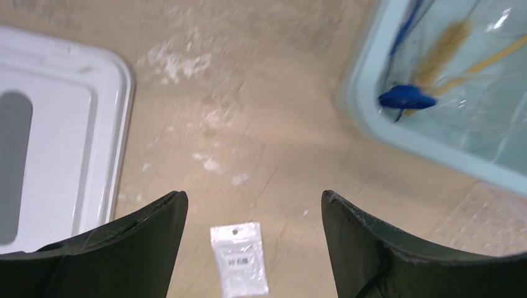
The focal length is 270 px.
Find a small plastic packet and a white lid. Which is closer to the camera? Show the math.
Small plastic packet: at (237, 238), depth ~ 31.5 cm
White lid: at (72, 77), depth ~ 27.7 cm
Depths: 27.7 < 31.5
Closer: white lid
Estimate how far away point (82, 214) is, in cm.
29.5
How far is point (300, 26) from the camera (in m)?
0.291
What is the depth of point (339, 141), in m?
0.308
